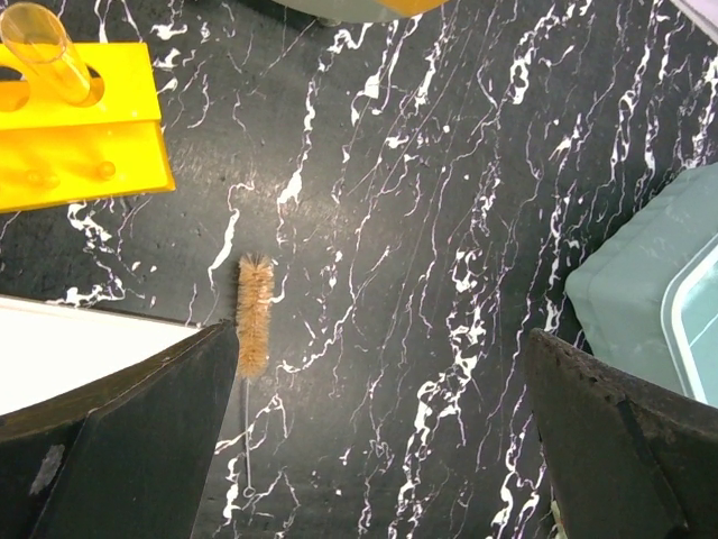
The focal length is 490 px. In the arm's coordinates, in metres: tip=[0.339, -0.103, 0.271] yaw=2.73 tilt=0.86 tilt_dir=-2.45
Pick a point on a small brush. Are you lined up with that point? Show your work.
Small brush: at (255, 275)
Going straight down, the gripper lands at: (227, 257)
Gap right in the image: about 0.016 m
Gap up in the image: about -0.012 m
Image right, in the arm's axes = (cos(yaw), sin(yaw)) = (cos(2.73), sin(2.73)) = (-0.916, 0.400)
Image up, in the arm's axes = (-sin(yaw), cos(yaw)) = (-0.400, -0.916)
Move = gap right * image right + gap up * image up = 0.016 * (-0.916, 0.400) + (-0.012) * (-0.400, -0.916) = (-0.010, 0.017) m
New position = tip + move = (0.339, -0.103) + (-0.010, 0.017) = (0.329, -0.086) m
Length of the move = sqrt((-0.010)^2 + 0.017^2) = 0.01972 m
Lined up (within 0.02 m)? 0.01972 < 0.02, so yes
